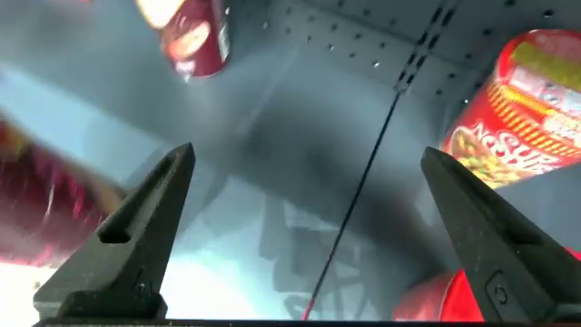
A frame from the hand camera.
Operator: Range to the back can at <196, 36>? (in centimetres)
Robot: 27 cm
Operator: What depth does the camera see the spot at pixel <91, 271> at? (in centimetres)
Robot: 7 cm
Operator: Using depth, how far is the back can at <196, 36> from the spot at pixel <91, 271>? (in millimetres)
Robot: 246 mm
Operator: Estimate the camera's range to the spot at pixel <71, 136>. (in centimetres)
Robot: 29 cm
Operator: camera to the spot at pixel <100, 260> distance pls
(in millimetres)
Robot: 70 mm
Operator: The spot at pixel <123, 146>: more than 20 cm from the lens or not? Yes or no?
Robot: yes
